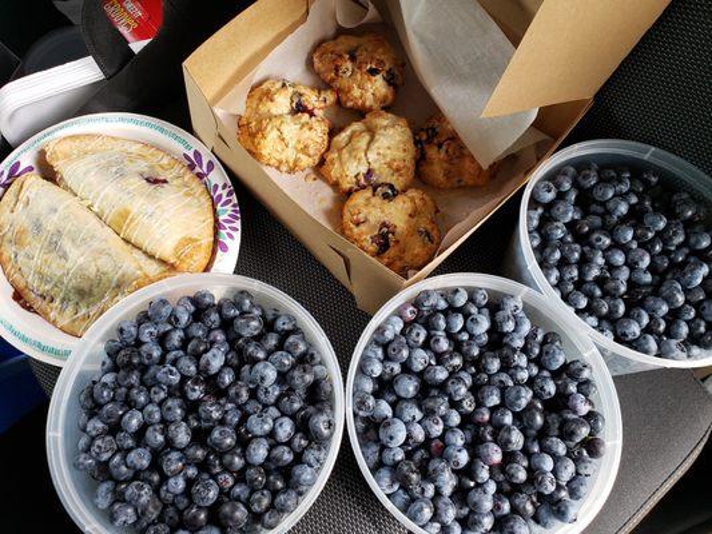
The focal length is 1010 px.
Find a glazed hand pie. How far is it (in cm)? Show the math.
Location: (139, 195)
Edges: (55, 139), (211, 246)
Apparent size = √((211 − 55)² + (246 − 139)²) = 189 px
Actual size ≈ 13.3 cm
Distance from the camera = focal length × actual size / apparent size = 1010 × 13.3 / 189 = 71.1 cm
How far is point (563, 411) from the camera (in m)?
0.635
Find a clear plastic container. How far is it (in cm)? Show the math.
Location: (636, 163)
Edges: (612, 371), (615, 139)
Apparent size = √((615 − 612)² + (371 − 139)²) = 232 px
Actual size ≈ 16.0 cm
Distance from the camera = focal length × actual size / apparent size = 1010 × 16.0 / 232 = 69.7 cm
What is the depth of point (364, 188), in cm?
71.4
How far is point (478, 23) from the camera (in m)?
0.680
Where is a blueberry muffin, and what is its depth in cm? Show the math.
Location: (286, 124)
Edges: (238, 138), (334, 102)
Apparent size = √((334 − 238)² + (138 − 102)²) = 103 px
Actual size ≈ 7.3 cm
Distance from the camera = focal length × actual size / apparent size = 1010 × 7.3 / 103 = 71.6 cm
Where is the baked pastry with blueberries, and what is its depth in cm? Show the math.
Location: (393, 226)
Edges: (345, 203), (437, 248)
Apparent size = √((437 − 345)² + (248 − 203)²) = 102 px
Actual size ≈ 7.1 cm
Distance from the camera = focal length × actual size / apparent size = 1010 × 7.1 / 102 = 70.3 cm
